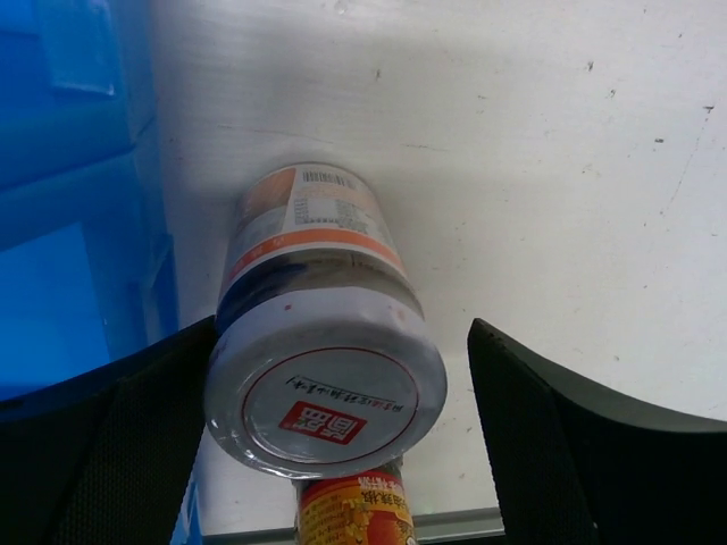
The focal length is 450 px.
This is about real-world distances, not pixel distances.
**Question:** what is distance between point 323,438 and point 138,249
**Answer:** 71 millimeters.

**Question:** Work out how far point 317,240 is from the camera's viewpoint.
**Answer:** 119 millimeters.

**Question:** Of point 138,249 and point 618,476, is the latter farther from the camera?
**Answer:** No.

